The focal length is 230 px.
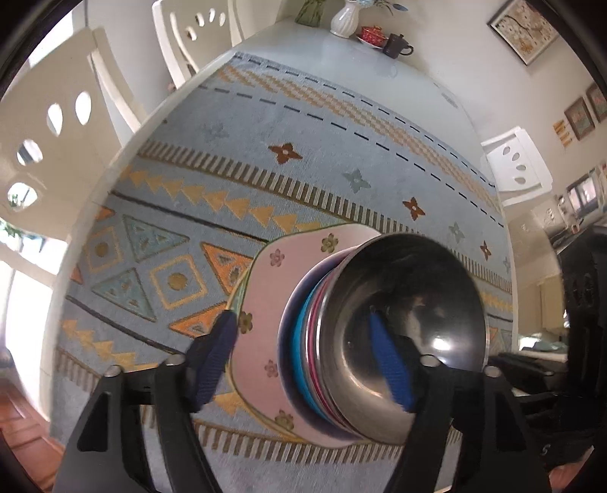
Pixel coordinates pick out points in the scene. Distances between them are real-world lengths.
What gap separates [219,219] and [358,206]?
160 millimetres

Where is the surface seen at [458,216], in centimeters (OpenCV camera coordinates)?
(27.3, -6.4, 33.5)

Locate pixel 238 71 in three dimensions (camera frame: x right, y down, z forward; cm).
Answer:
(-11.1, -32.3, 31.1)

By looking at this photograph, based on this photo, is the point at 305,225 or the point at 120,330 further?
the point at 305,225

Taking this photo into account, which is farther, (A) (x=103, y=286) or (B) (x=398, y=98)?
(B) (x=398, y=98)

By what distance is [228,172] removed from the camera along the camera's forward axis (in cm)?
23.8

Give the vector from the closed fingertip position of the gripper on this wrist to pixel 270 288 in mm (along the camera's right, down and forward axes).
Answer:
(-22, -10, 35)

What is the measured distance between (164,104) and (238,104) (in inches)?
4.51

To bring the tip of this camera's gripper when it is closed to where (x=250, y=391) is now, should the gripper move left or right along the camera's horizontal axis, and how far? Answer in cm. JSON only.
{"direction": "left", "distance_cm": 3.4}

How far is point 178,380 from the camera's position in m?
0.065

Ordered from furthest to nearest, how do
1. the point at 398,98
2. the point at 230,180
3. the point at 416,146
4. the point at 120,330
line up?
the point at 398,98, the point at 416,146, the point at 230,180, the point at 120,330

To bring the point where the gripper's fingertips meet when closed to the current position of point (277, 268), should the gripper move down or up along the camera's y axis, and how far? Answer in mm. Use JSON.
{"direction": "up", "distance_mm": 23}

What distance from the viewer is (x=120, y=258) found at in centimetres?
17.6

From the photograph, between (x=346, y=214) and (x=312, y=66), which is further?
(x=312, y=66)

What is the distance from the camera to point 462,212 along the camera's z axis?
0.343 metres

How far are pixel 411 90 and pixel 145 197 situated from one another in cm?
68.9

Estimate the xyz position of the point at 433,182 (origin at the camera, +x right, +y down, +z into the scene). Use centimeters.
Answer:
(22.5, -12.0, 34.1)

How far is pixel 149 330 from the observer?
166mm

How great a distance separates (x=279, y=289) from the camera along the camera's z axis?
0.168m

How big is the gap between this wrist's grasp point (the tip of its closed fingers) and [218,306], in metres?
0.096

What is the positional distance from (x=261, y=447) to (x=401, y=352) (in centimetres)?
17.7

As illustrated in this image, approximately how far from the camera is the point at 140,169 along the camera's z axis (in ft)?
0.682

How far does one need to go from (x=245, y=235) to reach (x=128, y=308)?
135 mm

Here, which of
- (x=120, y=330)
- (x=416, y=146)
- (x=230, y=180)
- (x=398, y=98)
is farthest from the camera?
(x=398, y=98)

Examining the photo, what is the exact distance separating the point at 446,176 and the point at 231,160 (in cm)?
37.8

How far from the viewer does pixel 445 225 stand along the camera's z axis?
0.314 m

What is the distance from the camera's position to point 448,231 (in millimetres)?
312
